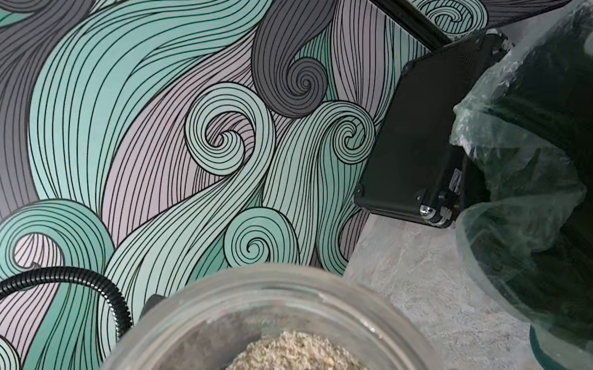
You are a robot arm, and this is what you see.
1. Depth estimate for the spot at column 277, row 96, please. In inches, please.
Around 27.0 inches.
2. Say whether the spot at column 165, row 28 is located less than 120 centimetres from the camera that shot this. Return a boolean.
True
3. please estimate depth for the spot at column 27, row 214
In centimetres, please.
Around 54.4 centimetres.
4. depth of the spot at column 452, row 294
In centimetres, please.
Around 49.7 centimetres.
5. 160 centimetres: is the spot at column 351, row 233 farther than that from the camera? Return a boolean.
False
